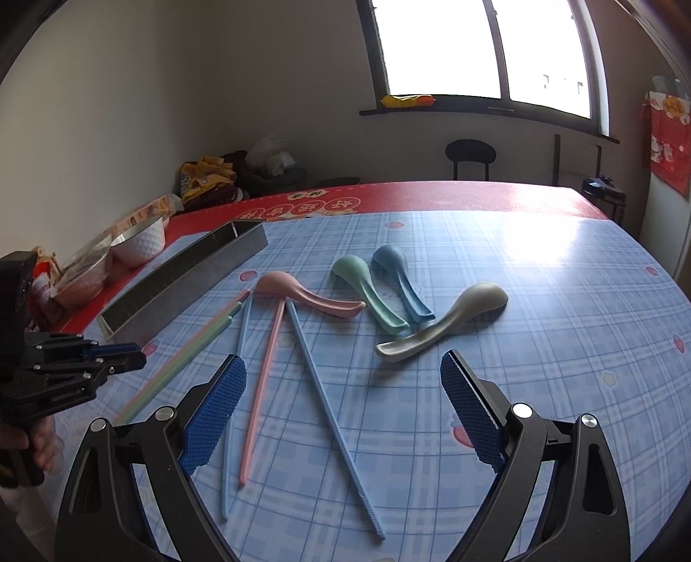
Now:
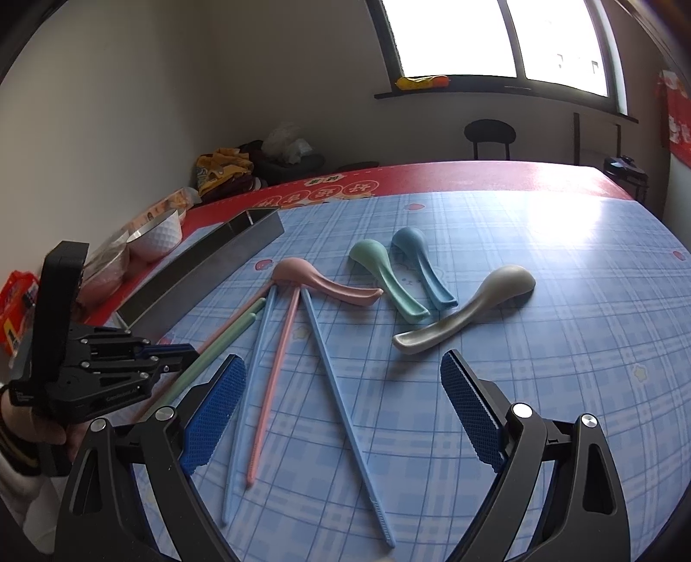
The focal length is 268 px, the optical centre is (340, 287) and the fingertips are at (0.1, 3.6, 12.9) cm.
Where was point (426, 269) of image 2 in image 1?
[405, 285]
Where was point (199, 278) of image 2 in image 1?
[186, 286]
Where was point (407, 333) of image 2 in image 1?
[388, 343]
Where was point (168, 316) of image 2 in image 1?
[156, 322]
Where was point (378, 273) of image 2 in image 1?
[360, 287]
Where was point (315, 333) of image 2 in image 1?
[300, 342]
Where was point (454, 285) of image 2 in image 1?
[431, 300]
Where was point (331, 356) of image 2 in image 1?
[316, 364]
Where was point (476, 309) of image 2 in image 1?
[452, 322]
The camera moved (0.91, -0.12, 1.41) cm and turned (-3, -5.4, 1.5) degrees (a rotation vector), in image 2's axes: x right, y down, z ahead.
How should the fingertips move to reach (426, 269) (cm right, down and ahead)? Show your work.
In image 1: (405, 285)
Lens distortion: small
With the camera's turn undone = (405, 285) rotated by (3, 5.4, -1.5) degrees = (432, 269)
Shift in x = 432 - 426 = 6 px, too small to triangulate
Depth by eye ≈ 23.5 cm
Right of the camera ≈ 7.8 cm
Down from the camera ≈ -1.6 cm
From the fingertips = (right, down, depth) - fingertips = (7.8, -1.6, 23.5) - (0.1, 3.6, 12.9) = (7.7, -5.2, 10.6) cm
If I closed now, would that point be between the fingertips? no
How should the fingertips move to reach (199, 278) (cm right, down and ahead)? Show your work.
In image 1: (186, 286)
Lens distortion: too large to triangulate
Depth by eye ≈ 29.3 cm
Right of the camera ≈ -17.2 cm
Down from the camera ≈ -1.1 cm
From the fingertips = (right, down, depth) - fingertips = (-17.2, -1.1, 29.3) - (0.1, 3.6, 12.9) = (-17.3, -4.7, 16.4) cm
If I closed now, would that point be between the fingertips? no
